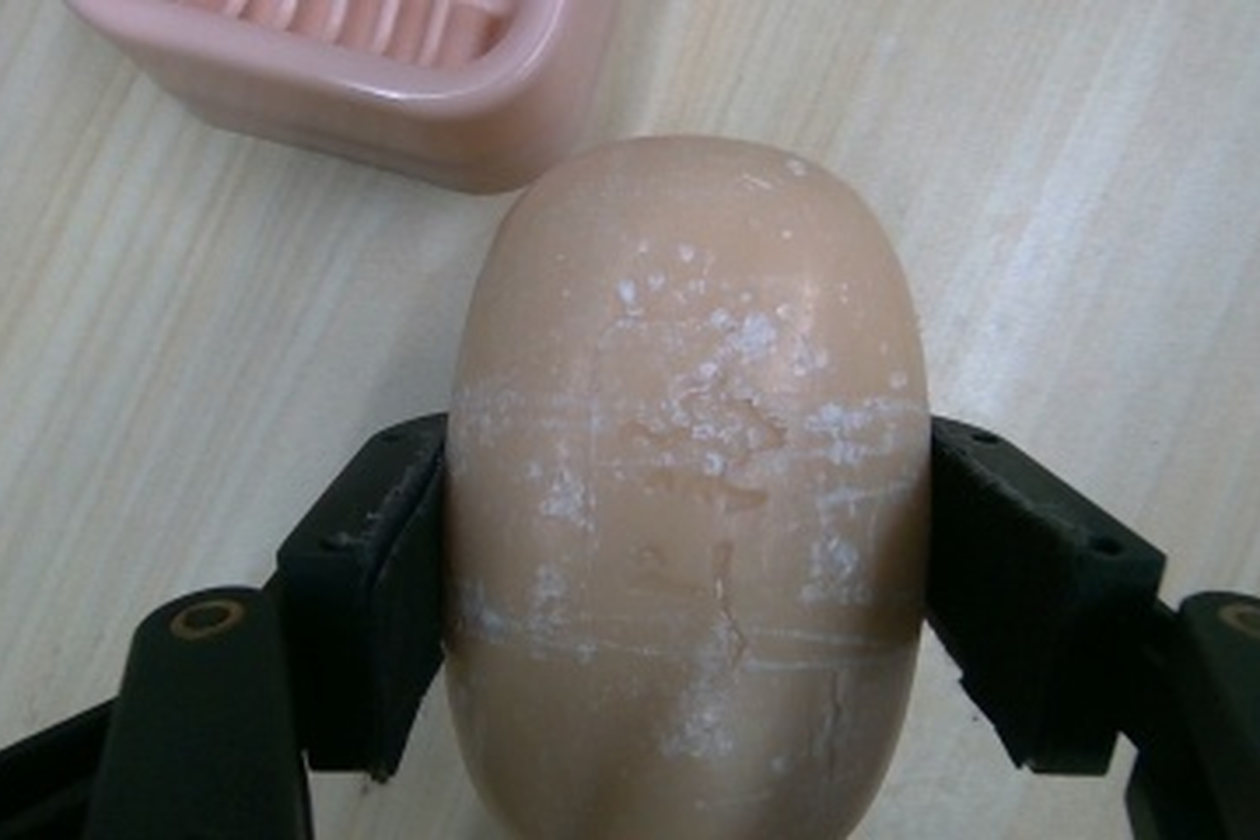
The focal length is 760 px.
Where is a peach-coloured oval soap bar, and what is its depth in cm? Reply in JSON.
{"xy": [687, 428], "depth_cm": 7.4}
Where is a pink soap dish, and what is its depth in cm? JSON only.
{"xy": [435, 89], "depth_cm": 11.3}
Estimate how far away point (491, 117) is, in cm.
11.5
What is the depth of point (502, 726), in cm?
7.9
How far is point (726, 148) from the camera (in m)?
0.09
